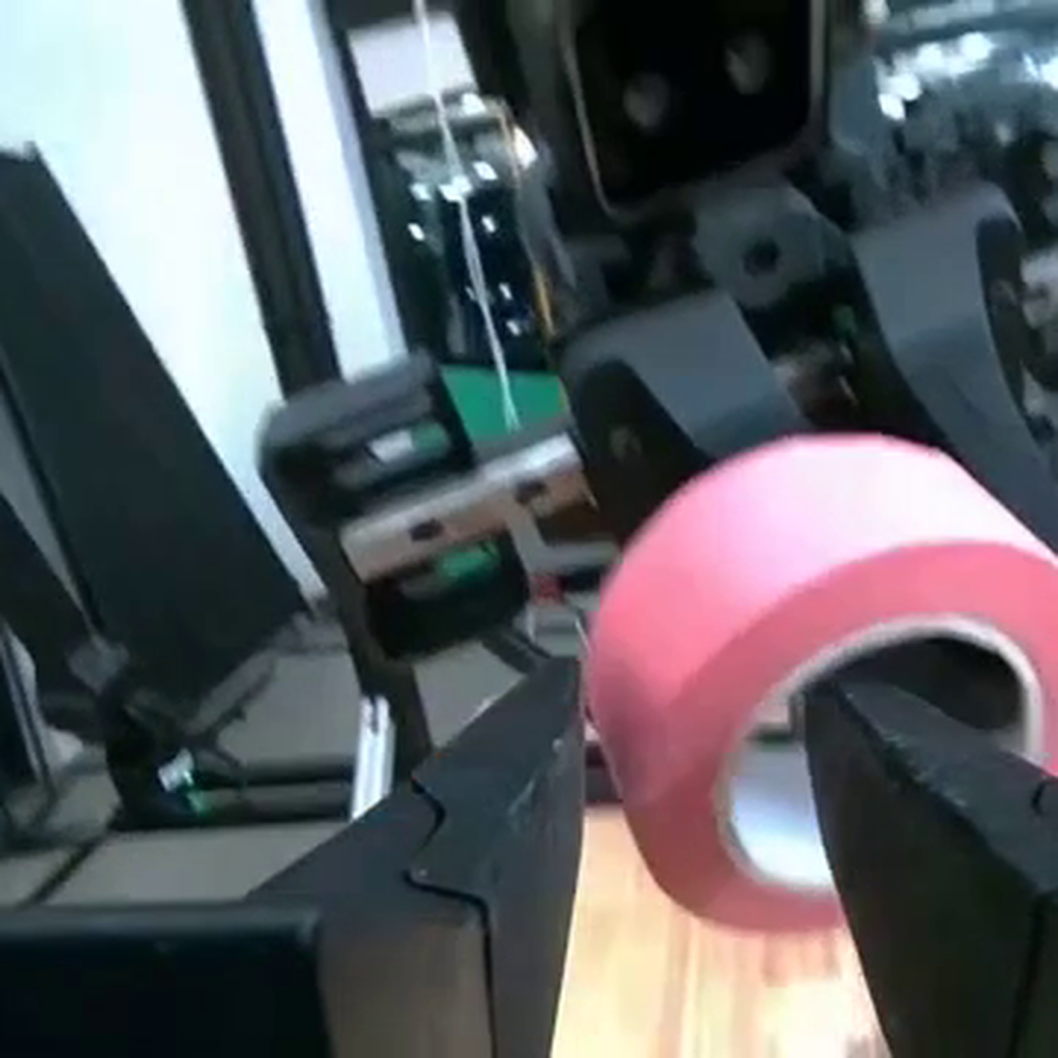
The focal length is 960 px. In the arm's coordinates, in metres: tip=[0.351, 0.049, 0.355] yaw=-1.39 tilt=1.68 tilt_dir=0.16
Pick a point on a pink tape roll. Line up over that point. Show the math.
Pink tape roll: at (839, 548)
Where the gripper would land: (710, 694)
Error right in the picture ≈ 0.014 m
Error up in the picture ≈ -0.014 m (measured in the arm's xy plane; from this camera angle, the point appears above the landing spot)
Picture right, in the arm's axes = (cos(yaw), sin(yaw)) = (cos(-1.39), sin(-1.39)) = (0.180, -0.984)
Picture up, in the arm's axes = (-sin(yaw), cos(yaw)) = (0.984, 0.180)
Move = error right · picture right + error up · picture up = 0.014 · (0.180, -0.984) + (-0.014) · (0.984, 0.180) = (-0.011, -0.016) m
Target = tip + move = (0.351, 0.049) + (-0.011, -0.016) = (0.340, 0.033) m
Length of the move = √((-0.011)² + (-0.016)²) = 0.019 m
Already lined up (within 0.02 m)? 0.019 < 0.02, so yes
